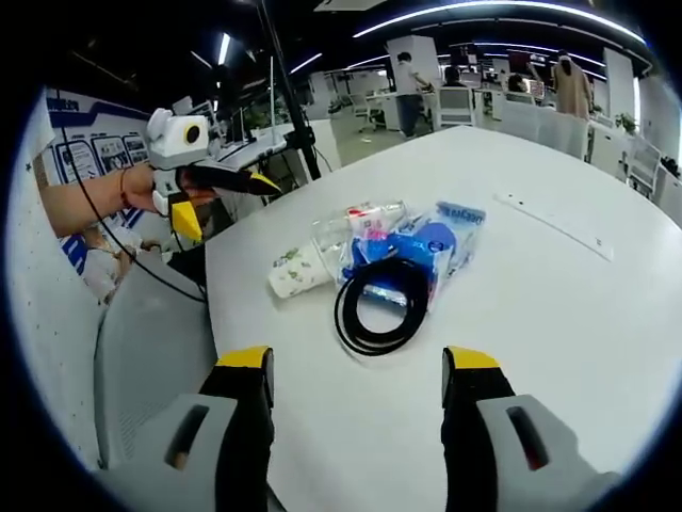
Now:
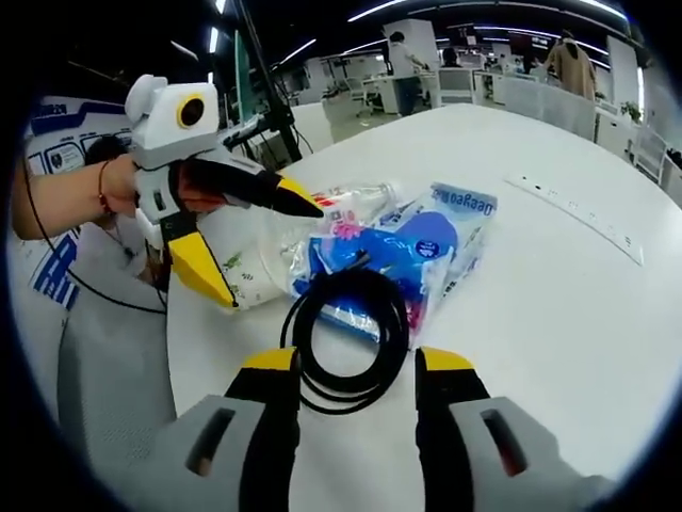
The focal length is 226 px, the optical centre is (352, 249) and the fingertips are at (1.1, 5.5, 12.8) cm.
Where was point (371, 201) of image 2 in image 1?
[392, 214]
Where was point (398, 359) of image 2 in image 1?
[419, 318]
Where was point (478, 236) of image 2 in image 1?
[471, 240]
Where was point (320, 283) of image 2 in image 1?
[361, 270]
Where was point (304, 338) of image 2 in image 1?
[352, 307]
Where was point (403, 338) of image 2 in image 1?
[423, 304]
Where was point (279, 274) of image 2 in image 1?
[329, 264]
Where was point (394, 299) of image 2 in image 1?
[420, 276]
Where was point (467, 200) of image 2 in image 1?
[463, 213]
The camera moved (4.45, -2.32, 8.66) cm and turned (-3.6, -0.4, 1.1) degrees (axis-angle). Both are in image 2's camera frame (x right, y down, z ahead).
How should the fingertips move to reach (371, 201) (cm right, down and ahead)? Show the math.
In image 1: (392, 214)
Lens distortion: too large to triangulate
Depth by eye ≈ 27.0 cm
Right of the camera ≈ 2.3 cm
Down from the camera ≈ -5.9 cm
Offset = (right, down, depth) - fingertips = (2.3, -5.9, 27.0) - (1.1, 5.5, 12.8) = (1.2, -11.4, 14.2) cm
Would closing now pinch that exact spot? no
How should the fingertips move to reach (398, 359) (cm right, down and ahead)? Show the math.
In image 1: (419, 318)
Lens distortion: too large to triangulate
Depth by eye ≈ 14.3 cm
Right of the camera ≈ 3.2 cm
Down from the camera ≈ 7.7 cm
Offset = (right, down, depth) - fingertips = (3.2, 7.7, 14.3) - (1.1, 5.5, 12.8) = (2.1, 2.2, 1.5) cm
Would closing now pinch that exact spot? no
